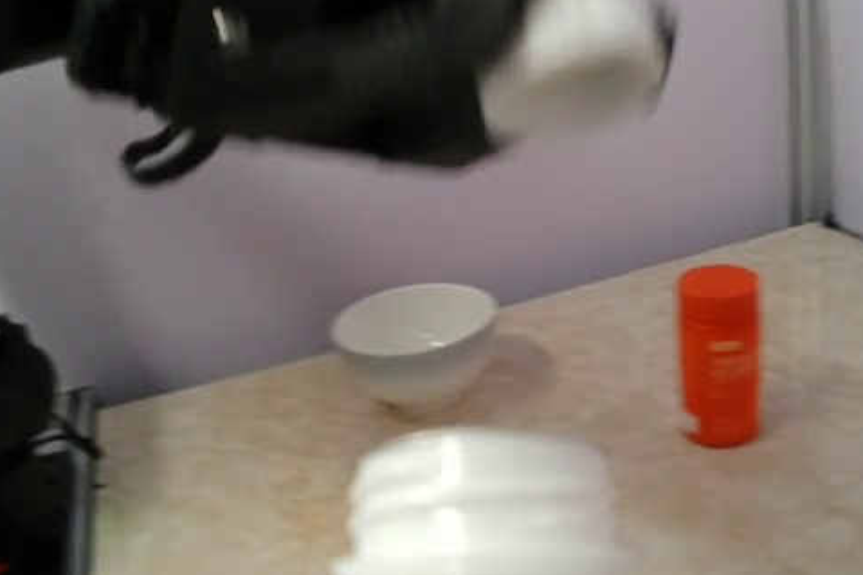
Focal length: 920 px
[request] Which is further off, the white bottle at [481, 529] or the orange bottle at [719, 296]?
[reply] The orange bottle
[request] The orange bottle at [719, 296] — how wide is it in reality?
[reply] 0.049 meters
[request] Check the length of the orange bottle at [719, 296].
[reply] 0.115 meters
